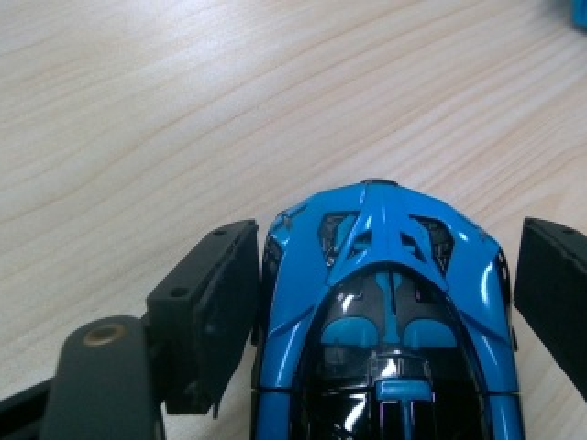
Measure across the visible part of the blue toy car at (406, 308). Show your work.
Physical size ≈ 5.5 cm
Opposite edges: (258, 310), (509, 308)
Size in the image = √((509 − 258)² + (310 − 308)²) = 251 px
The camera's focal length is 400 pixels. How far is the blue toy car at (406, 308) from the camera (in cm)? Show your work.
Distance = focal length × physical size / size in the image = 400 × 5.5 / 251 = 8.8 cm
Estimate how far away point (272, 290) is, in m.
0.086
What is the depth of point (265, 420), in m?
0.081
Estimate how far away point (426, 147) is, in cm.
15.4
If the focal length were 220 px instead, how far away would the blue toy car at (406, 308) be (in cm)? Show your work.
Distance = focal length × physical size / size in the image = 220 × 5.5 / 251 = 4.8 cm
